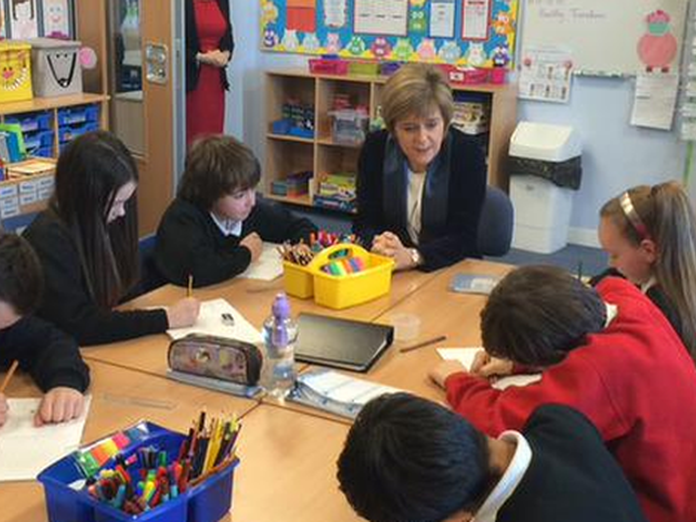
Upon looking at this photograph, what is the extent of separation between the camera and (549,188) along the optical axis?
483 cm

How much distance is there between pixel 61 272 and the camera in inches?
78.5

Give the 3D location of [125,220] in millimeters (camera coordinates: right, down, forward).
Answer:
(-552, -100, 2153)

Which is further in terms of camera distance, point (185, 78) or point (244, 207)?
point (185, 78)

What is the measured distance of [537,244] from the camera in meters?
4.95

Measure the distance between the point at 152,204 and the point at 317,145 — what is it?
3.87ft

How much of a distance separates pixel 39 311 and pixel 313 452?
840 millimetres

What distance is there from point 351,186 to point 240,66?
1261 millimetres

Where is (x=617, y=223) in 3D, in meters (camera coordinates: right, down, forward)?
(0.62, -0.09, 2.03)

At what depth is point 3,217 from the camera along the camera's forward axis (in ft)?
13.2

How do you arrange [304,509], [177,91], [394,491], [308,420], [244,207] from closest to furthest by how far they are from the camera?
[394,491], [304,509], [308,420], [244,207], [177,91]

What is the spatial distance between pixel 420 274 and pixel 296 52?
11.8ft

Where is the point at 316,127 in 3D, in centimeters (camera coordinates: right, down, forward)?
(-20, -86, 557)

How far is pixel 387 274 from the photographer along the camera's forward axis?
2345mm

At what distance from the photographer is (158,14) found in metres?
4.58

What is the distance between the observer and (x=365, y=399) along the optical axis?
5.53 feet

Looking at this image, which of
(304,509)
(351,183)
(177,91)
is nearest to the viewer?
(304,509)

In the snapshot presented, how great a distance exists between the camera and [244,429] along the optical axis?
1592 millimetres

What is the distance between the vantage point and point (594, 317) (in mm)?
1558

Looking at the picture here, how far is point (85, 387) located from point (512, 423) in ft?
2.71

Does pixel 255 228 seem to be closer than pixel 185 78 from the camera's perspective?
Yes

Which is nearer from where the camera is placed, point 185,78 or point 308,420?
point 308,420

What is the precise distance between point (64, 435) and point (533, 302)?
86 cm
